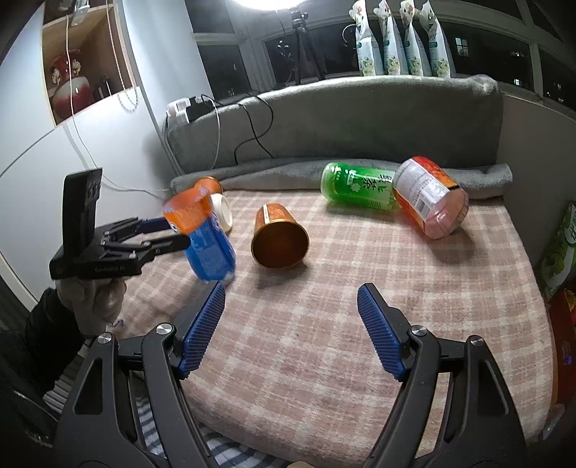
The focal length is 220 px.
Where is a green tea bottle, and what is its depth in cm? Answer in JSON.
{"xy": [342, 184], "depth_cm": 33.3}
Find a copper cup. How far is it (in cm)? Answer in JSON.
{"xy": [212, 181], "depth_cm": 46.2}
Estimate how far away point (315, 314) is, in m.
0.224
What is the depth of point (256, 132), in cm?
45.5
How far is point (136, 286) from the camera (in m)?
0.331
